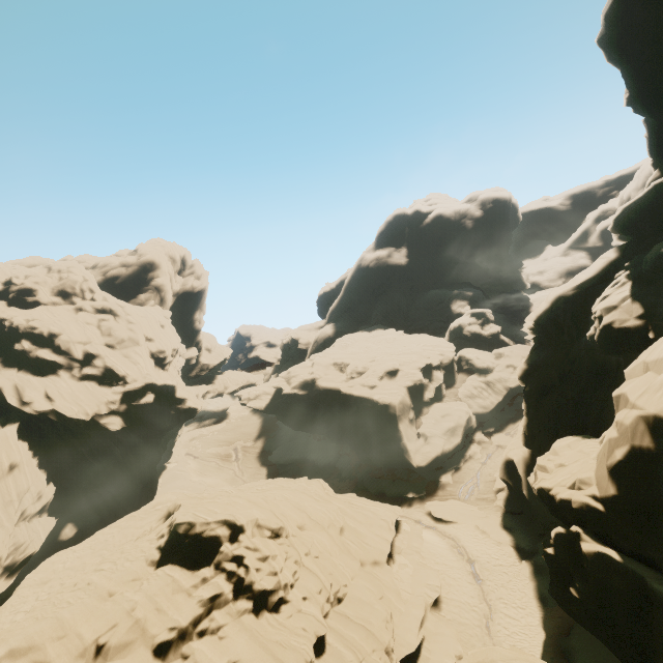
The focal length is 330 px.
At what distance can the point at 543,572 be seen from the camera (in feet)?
78.8

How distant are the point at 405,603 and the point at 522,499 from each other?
46.4ft

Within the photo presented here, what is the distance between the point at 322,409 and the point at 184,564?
115 ft

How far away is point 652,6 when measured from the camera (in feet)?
55.1

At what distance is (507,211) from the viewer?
78688mm

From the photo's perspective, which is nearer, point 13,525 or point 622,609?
point 622,609

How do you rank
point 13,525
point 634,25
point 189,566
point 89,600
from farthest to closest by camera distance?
point 13,525
point 634,25
point 189,566
point 89,600

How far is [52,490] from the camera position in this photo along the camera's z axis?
37562 mm

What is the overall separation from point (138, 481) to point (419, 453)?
37693mm

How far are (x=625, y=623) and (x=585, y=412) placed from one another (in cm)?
1225

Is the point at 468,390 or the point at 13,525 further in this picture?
the point at 468,390

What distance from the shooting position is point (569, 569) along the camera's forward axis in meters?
14.4

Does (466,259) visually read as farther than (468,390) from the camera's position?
Yes

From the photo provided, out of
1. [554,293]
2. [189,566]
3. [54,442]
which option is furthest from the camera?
[54,442]

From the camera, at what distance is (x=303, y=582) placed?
18172mm

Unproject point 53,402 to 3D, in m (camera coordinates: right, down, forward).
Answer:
(-35.14, 8.96, 41.88)

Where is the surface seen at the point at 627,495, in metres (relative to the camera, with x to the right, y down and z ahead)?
(11.28, 6.26, 12.65)

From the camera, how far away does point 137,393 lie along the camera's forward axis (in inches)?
1854

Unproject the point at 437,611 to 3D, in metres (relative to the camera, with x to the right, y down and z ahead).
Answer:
(7.06, 18.64, 22.05)

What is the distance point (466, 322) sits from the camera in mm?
59438

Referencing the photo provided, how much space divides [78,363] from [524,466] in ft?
187

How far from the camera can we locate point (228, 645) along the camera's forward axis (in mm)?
14109

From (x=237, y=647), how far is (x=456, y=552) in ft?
66.4
